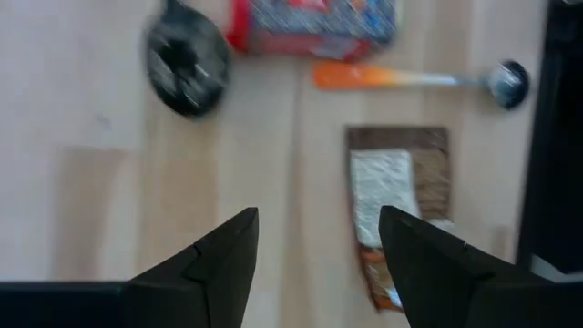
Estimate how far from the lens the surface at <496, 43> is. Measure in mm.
211mm.
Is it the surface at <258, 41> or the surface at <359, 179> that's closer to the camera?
The surface at <258, 41>.
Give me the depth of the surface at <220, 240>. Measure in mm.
76mm.
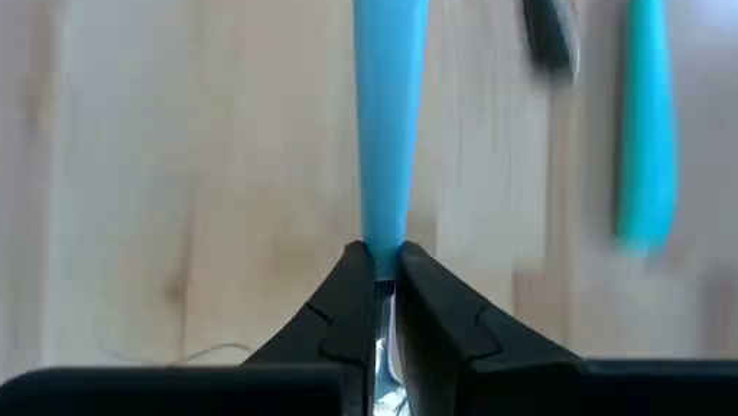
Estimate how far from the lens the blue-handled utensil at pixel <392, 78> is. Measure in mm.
89mm.
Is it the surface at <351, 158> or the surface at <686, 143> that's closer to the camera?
The surface at <351, 158>.
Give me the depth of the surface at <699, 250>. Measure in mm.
197mm.
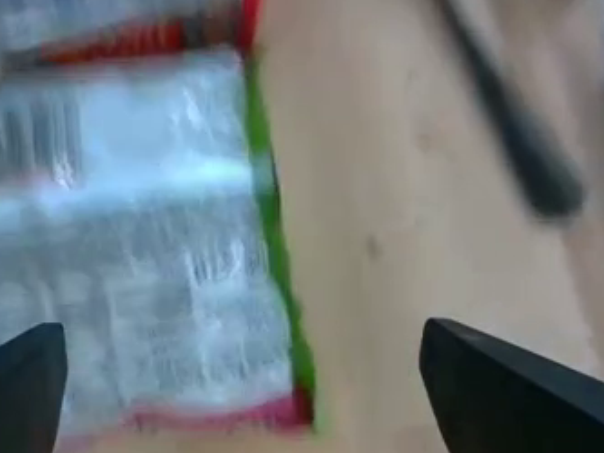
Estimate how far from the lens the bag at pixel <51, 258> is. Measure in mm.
133mm.
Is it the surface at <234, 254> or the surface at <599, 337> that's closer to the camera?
The surface at <234, 254>.
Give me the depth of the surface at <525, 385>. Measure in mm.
84mm.
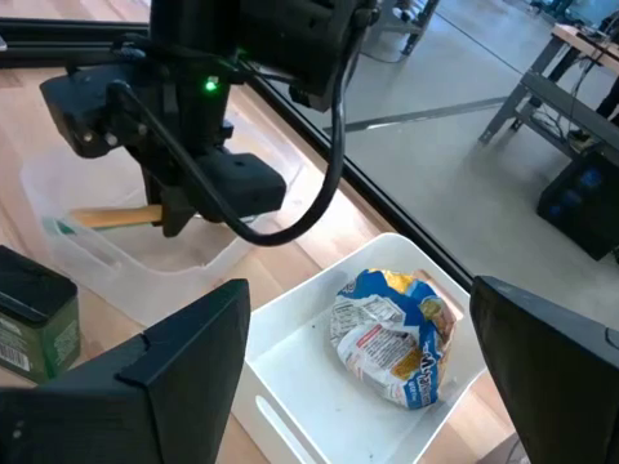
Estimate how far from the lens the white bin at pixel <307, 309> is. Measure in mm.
357mm.
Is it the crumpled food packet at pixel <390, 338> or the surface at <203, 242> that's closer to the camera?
The crumpled food packet at pixel <390, 338>.
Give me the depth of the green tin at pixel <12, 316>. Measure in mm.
229mm.
